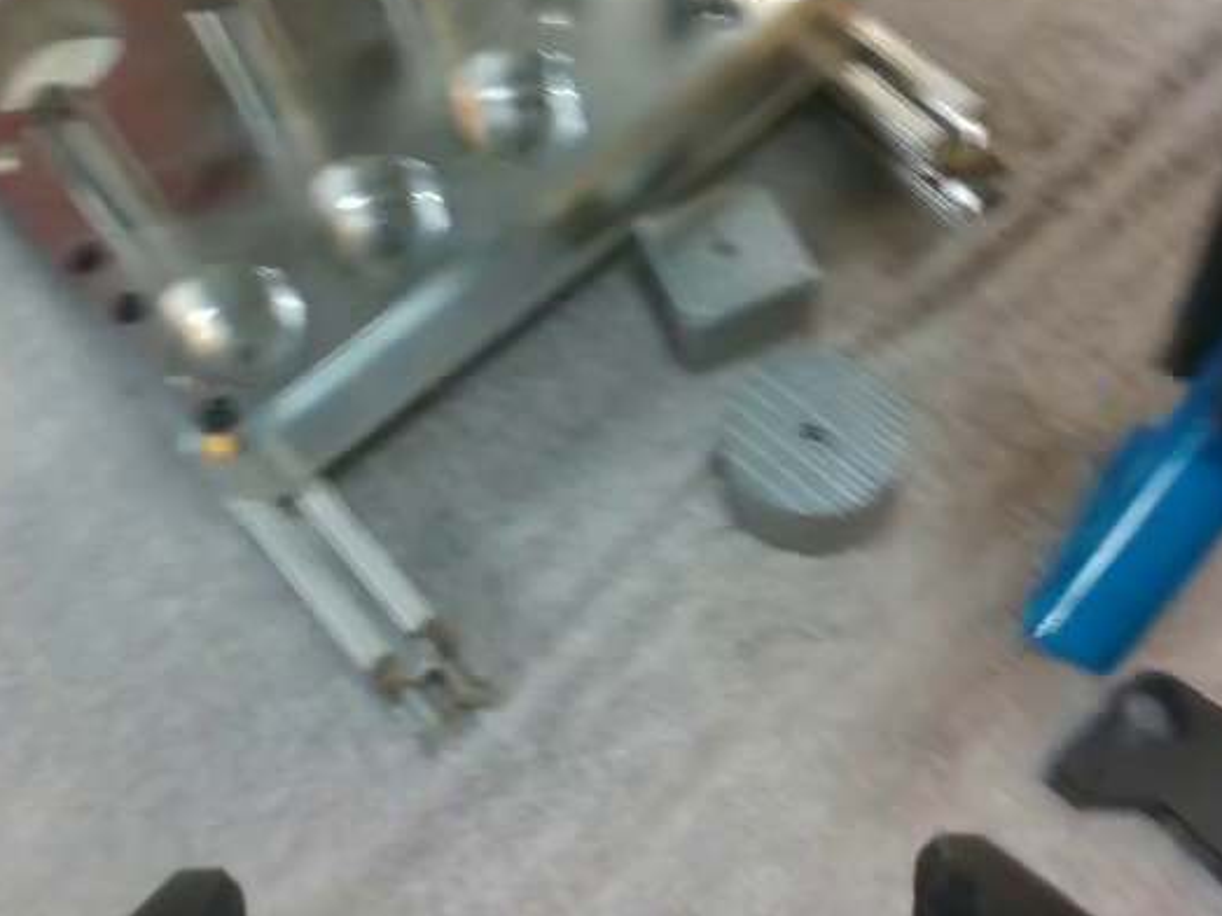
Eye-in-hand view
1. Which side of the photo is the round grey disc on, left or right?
right
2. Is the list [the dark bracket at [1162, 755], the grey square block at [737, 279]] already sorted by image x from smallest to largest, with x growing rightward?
no
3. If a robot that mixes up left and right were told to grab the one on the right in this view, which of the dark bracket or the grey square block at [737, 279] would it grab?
the grey square block
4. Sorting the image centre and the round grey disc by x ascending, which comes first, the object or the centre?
the centre
